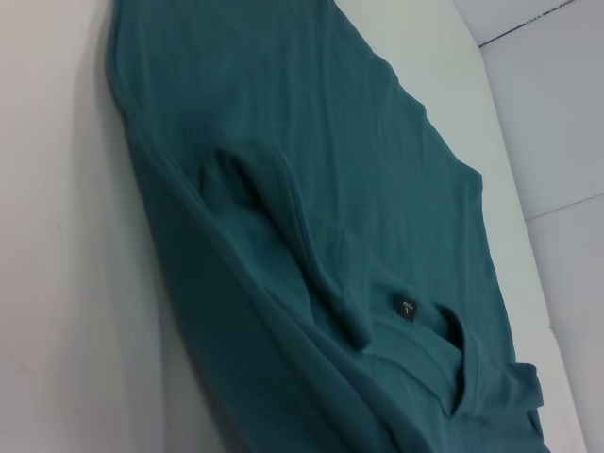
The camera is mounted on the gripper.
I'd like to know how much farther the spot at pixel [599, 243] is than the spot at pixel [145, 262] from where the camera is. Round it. 66 centimeters.
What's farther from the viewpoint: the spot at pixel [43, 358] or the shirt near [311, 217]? The shirt near [311, 217].
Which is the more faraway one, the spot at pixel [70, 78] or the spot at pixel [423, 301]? The spot at pixel [423, 301].
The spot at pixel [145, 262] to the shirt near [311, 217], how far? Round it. 13 centimeters.
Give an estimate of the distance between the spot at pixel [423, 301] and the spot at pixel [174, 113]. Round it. 24 centimeters.
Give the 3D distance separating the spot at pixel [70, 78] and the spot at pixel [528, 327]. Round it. 65 centimeters.
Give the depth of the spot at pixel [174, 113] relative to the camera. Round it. 26 centimeters.
